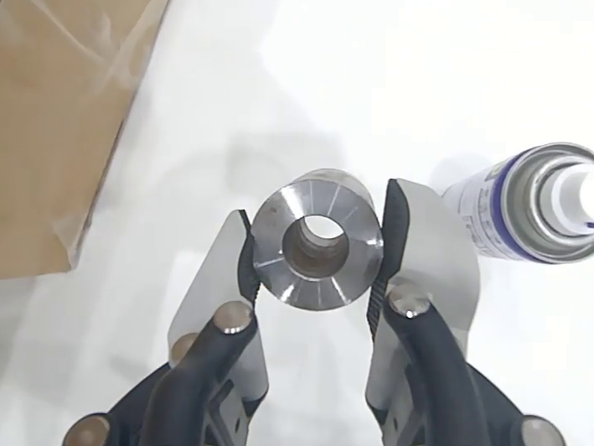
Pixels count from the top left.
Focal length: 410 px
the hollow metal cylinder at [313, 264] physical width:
36 millimeters
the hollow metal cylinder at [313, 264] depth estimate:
116 millimeters
